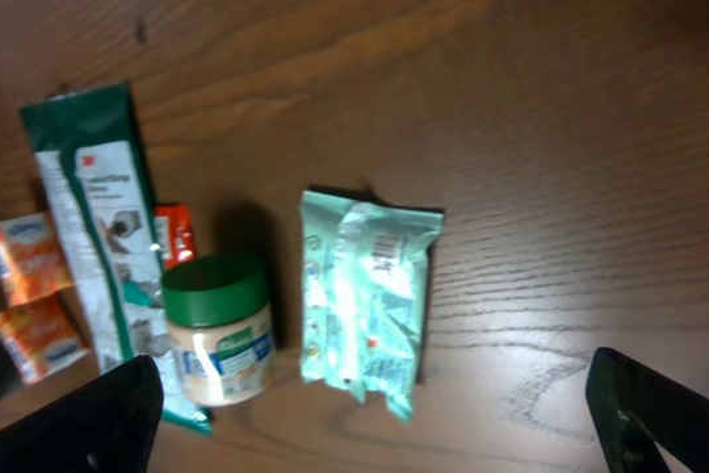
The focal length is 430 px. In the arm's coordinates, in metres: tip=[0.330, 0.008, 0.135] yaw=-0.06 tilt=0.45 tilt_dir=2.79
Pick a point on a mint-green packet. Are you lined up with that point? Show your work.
Mint-green packet: pixel (368, 241)
Where the gripper would land: (486, 225)
Offset right in the image: about -0.061 m
Offset up in the image: about -0.014 m
Image right, in the arm's axes = (cos(yaw), sin(yaw)) = (cos(-0.06), sin(-0.06)) = (0.998, -0.060)
Image up, in the arm's axes = (-sin(yaw), cos(yaw)) = (0.060, 0.998)
Move = offset right * image right + offset up * image up = -0.061 * (0.998, -0.060) + (-0.014) * (0.060, 0.998) = (-0.062, -0.010) m
New position = tip + move = (0.330, 0.008) + (-0.062, -0.010) = (0.268, -0.002) m
Length of the move = sqrt((-0.062)^2 + (-0.010)^2) = 0.063 m
Lined up (within 0.02 m)? 0.063 >= 0.02, so no
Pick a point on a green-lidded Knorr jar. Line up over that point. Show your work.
Green-lidded Knorr jar: pixel (214, 287)
Where the gripper would land: (486, 225)
Offset right in the image: about -0.146 m
Offset up in the image: about -0.045 m
Image right, in the arm's axes = (cos(yaw), sin(yaw)) = (cos(-0.06), sin(-0.06)) = (0.998, -0.060)
Image up, in the arm's axes = (-sin(yaw), cos(yaw)) = (0.060, 0.998)
Move = offset right * image right + offset up * image up = -0.146 * (0.998, -0.060) + (-0.045) * (0.060, 0.998) = (-0.148, -0.036) m
New position = tip + move = (0.330, 0.008) + (-0.148, -0.036) = (0.182, -0.028) m
Length of the move = sqrt((-0.148)^2 + (-0.036)^2) = 0.152 m
Lined up before moving (within 0.02 m)? 0.152 >= 0.02, so no
